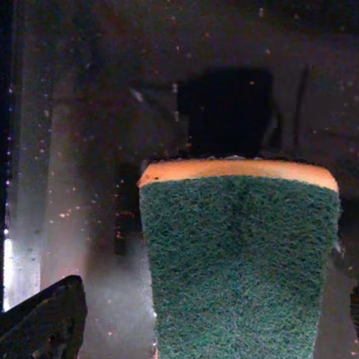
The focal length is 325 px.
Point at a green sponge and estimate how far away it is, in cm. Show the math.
Location: (241, 250)
Endpoints: (149, 258), (327, 258)
Span in pixels = 327 - 149 = 178 px
Real span: about 4.9 cm
Depth = focal length * real span / span in pixels = 325 * 4.9 / 178 = 8.9 cm
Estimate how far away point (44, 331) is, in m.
0.074
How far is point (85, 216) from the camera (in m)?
0.112
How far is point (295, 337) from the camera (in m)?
0.095
